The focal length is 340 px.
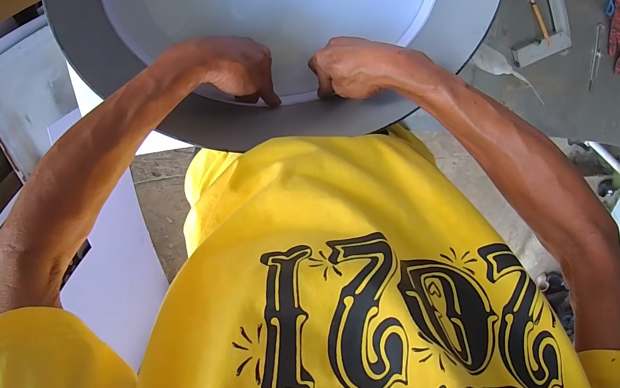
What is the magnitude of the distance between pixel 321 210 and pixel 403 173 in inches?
3.17

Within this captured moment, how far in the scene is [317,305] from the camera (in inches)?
6.89

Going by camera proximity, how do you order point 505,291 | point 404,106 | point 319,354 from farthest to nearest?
point 404,106 → point 505,291 → point 319,354

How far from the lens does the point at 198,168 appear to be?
0.43 m

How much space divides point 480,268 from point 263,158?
19.0cm

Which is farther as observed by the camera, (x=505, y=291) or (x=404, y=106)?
(x=404, y=106)

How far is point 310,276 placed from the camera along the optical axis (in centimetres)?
18.4

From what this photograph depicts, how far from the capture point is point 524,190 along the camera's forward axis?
0.25 m

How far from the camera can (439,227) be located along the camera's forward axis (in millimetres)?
231

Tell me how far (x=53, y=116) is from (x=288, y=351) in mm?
1210

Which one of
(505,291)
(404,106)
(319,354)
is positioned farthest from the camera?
(404,106)

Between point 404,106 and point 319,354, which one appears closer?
point 319,354

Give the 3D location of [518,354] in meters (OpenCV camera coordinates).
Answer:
(0.124, 0.088, 0.155)

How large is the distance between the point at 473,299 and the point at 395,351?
0.07m

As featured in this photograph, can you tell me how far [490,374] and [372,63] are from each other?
266 millimetres

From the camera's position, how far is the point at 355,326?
0.17 metres

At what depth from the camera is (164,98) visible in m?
0.26

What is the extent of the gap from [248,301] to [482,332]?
139 mm

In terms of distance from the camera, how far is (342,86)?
33.6cm

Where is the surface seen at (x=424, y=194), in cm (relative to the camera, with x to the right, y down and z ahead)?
(8.7, -0.1, 24.8)

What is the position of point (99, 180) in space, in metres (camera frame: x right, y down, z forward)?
(-0.159, -0.015, 0.223)

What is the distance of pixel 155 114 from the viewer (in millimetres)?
259
